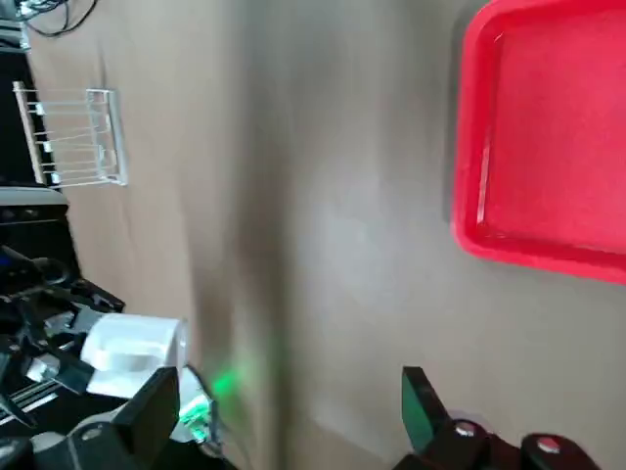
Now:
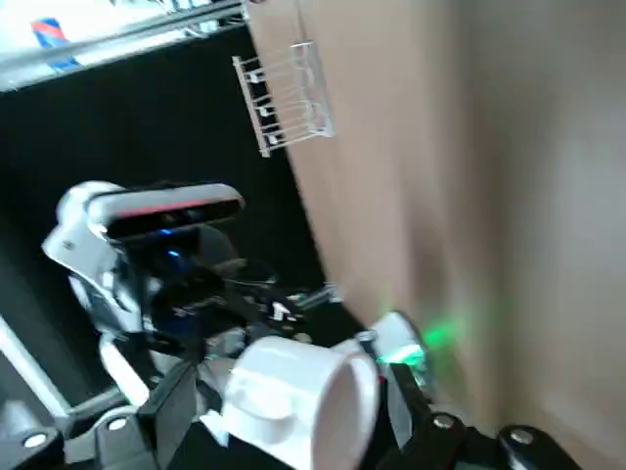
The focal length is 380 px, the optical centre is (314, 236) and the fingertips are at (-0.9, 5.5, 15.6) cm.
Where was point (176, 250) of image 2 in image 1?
[8, 243]
